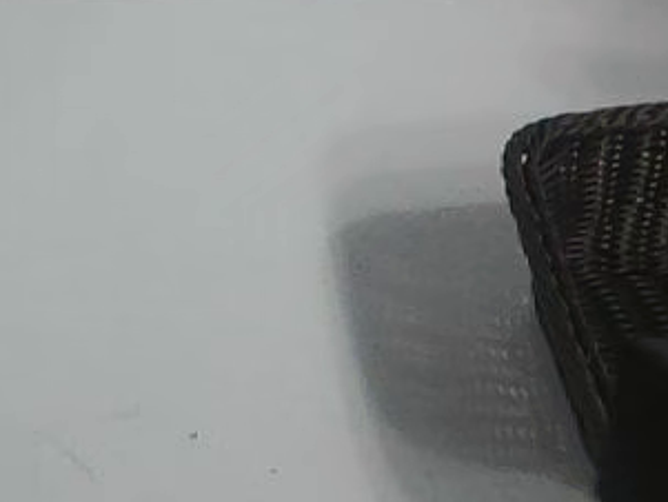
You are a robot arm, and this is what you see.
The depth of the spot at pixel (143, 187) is 58.1 cm.
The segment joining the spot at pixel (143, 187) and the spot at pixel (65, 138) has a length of 5.7 cm.
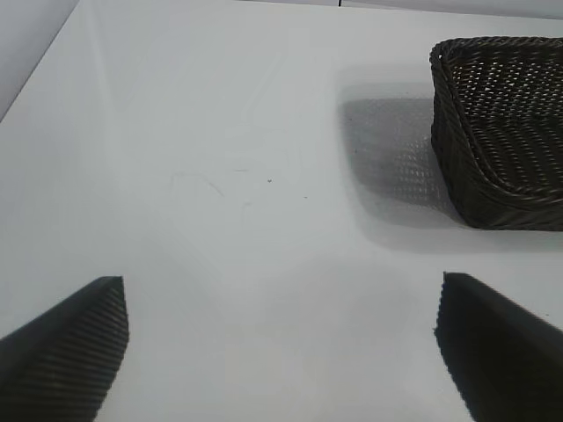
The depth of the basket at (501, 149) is 52.9 cm.
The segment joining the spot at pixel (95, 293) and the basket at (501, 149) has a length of 52.2 cm.
